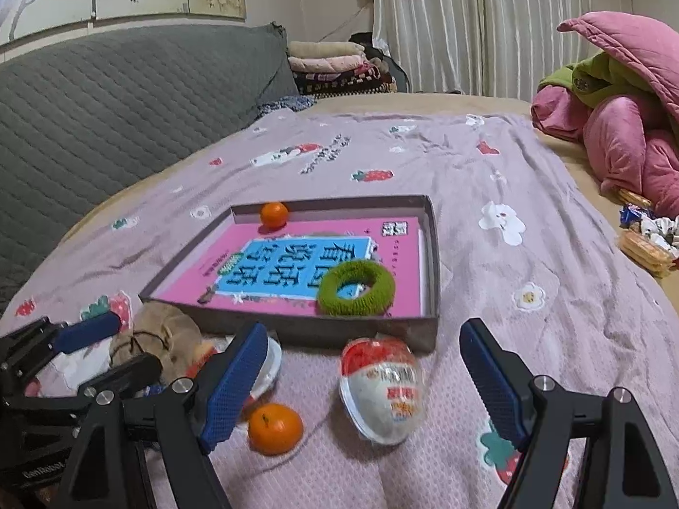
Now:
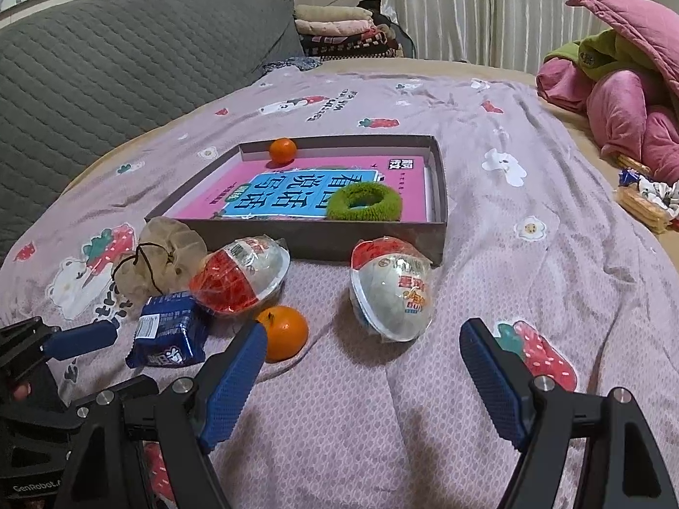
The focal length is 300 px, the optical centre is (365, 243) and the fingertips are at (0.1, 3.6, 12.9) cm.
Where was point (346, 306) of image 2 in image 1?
[338, 403]
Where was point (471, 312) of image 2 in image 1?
[463, 404]
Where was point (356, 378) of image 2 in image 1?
[349, 473]
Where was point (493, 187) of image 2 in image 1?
[491, 250]
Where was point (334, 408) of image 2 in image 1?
[330, 500]
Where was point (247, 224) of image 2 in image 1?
[239, 311]
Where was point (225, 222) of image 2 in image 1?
[217, 310]
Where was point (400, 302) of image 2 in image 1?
[388, 412]
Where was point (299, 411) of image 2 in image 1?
[297, 502]
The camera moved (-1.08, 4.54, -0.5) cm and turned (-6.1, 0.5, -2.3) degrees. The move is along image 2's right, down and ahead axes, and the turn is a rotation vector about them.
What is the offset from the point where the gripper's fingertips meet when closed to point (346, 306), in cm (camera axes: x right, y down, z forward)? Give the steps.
In image 1: (338, 403)
Lens distortion: too large to triangulate
Depth ≈ 20.5 cm
Right of the camera = (x − centre x) × depth ÷ focal length = (346 − 365) × 20.5 ÷ 300 = -1.3 cm
Down from the camera = (y − centre y) × depth ÷ focal length = (306 − 243) × 20.5 ÷ 300 = 4.3 cm
Offset = (right, down, depth) − fingertips = (-1.3, 4.3, 20.5) − (0.1, 3.6, 12.9) = (-1.4, 0.7, 7.6) cm
If I closed now, would that point be between the fingertips? no
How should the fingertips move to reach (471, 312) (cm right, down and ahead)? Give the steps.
In image 1: (463, 404)
Lens distortion: too large to triangulate
Depth ≈ 18.7 cm
Right of the camera ≈ 7.0 cm
Down from the camera ≈ 4.6 cm
Offset = (right, down, depth) − fingertips = (7.0, 4.6, 18.7) − (0.1, 3.6, 12.9) = (6.9, 1.0, 5.8) cm
If I closed now, would that point be between the fingertips? no
